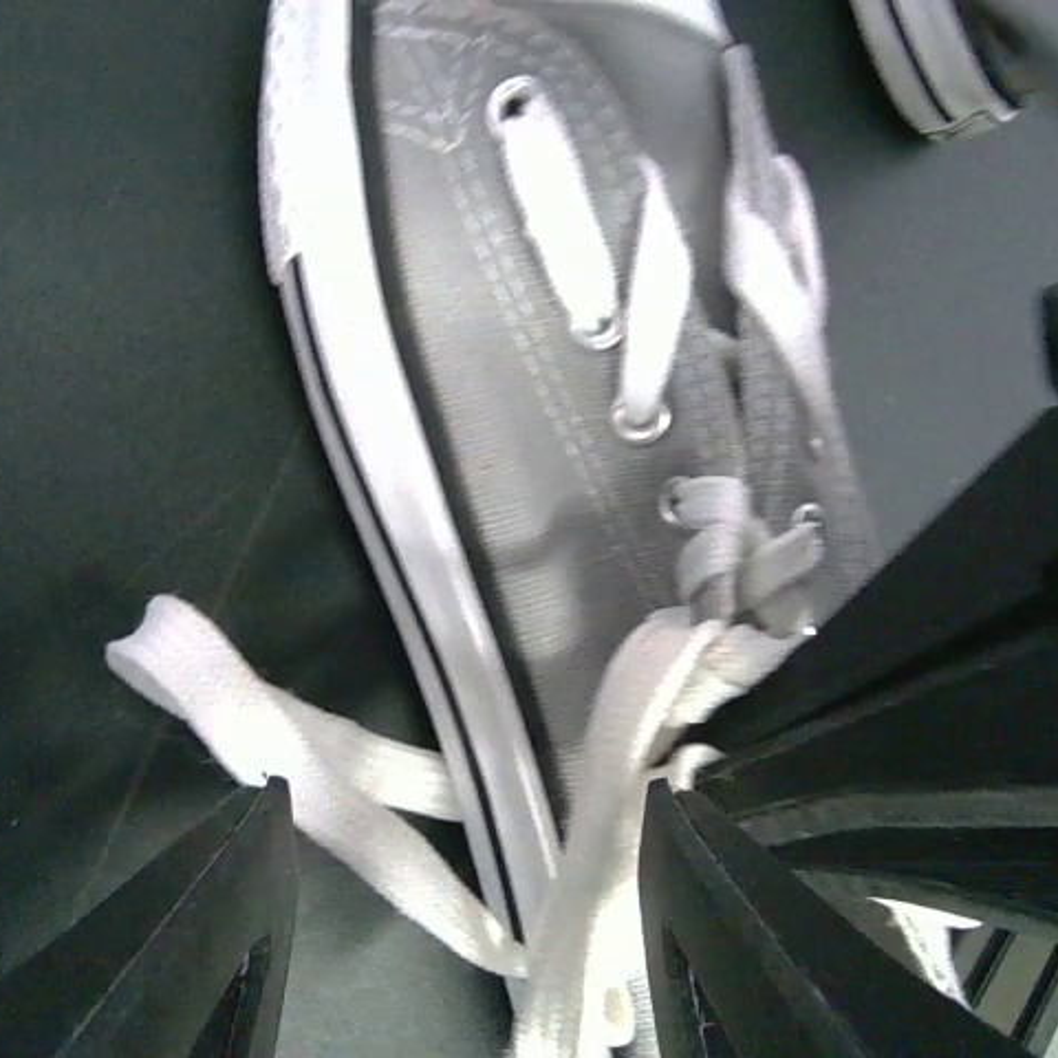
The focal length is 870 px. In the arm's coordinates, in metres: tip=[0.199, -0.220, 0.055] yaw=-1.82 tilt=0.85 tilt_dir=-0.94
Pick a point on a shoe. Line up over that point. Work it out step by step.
Shoe: at (545, 265)
Spot straight below the gripper: (358, 807)
Offset right in the image ~ 0.021 m
Offset up in the image ~ 0.077 m
Image right, in the arm's axes = (cos(yaw), sin(yaw)) = (cos(-1.82), sin(-1.82)) = (-0.247, -0.969)
Image up, in the arm's axes = (-sin(yaw), cos(yaw)) = (0.969, -0.247)
Move = offset right * image right + offset up * image up = 0.021 * (-0.247, -0.969) + 0.077 * (0.969, -0.247) = (0.069, -0.039) m
Goal = tip + move = (0.199, -0.220) + (0.069, -0.039) = (0.268, -0.259) m
Distance to move = sqrt(0.069**2 + (-0.039)**2) = 0.079 m
Lined up before the move (within 0.02 m)? 0.079 >= 0.02, so no
